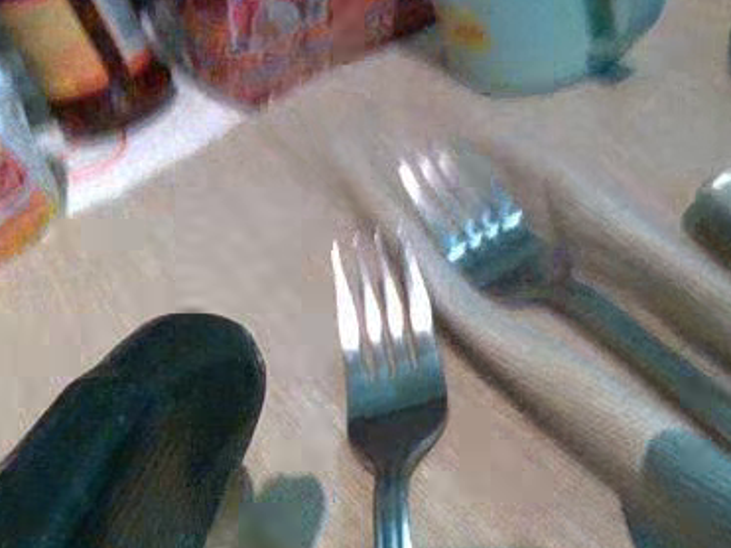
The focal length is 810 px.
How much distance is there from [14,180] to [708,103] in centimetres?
24.5

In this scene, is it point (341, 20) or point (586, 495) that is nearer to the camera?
point (586, 495)

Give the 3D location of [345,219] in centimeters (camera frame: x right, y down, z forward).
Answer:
(-0.6, -1.8, 26.8)

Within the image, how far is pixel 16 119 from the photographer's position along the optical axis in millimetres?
309

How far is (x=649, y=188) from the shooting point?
8.86 inches

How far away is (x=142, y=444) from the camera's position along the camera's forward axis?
7.2 centimetres

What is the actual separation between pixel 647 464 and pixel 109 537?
0.121 meters

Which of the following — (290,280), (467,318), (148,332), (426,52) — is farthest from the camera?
(426,52)

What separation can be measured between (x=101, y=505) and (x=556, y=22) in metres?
0.240

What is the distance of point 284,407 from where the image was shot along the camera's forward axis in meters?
0.211

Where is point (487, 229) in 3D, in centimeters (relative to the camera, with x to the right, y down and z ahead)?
(3.6, -1.3, 23.4)

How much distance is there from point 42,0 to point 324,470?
0.824ft

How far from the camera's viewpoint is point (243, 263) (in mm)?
270

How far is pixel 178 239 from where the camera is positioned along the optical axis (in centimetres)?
29.6

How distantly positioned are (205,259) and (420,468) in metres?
0.128

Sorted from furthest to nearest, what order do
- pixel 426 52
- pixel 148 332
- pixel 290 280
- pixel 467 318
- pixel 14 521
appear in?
pixel 426 52
pixel 290 280
pixel 467 318
pixel 148 332
pixel 14 521

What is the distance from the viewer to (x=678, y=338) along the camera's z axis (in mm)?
183

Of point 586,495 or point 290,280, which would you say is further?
point 290,280

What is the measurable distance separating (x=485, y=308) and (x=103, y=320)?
0.431 feet

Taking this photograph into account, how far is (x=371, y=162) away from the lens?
291 mm

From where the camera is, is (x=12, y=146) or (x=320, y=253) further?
(x=12, y=146)

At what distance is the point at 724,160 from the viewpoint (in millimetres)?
223

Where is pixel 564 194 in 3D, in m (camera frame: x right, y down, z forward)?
(0.059, -0.023, 0.232)
